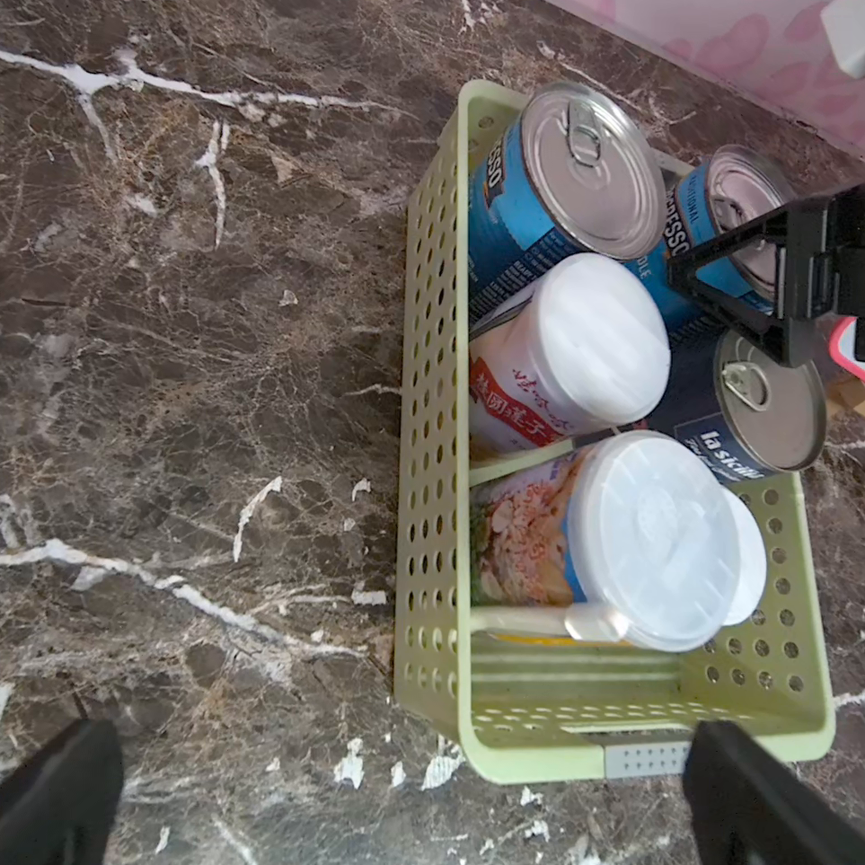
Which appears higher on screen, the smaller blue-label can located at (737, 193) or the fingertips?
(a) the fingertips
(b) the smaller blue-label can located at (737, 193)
b

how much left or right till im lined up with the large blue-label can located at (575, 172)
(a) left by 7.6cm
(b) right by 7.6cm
b

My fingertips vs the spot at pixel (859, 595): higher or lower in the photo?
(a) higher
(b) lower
b

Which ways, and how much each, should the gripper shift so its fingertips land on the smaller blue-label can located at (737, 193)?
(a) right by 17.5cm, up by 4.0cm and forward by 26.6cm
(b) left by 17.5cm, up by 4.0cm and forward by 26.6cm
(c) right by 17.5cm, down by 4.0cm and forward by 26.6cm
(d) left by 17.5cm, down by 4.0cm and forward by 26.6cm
a

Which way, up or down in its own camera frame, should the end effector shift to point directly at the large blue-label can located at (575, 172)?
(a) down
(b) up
b

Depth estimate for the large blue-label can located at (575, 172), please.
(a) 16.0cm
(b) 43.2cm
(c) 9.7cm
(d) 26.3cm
d

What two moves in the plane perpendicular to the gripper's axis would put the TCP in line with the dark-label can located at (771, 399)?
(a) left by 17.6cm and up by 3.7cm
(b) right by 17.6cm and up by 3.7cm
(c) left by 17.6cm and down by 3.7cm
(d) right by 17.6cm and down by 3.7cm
d

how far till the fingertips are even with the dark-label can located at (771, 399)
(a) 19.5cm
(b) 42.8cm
a

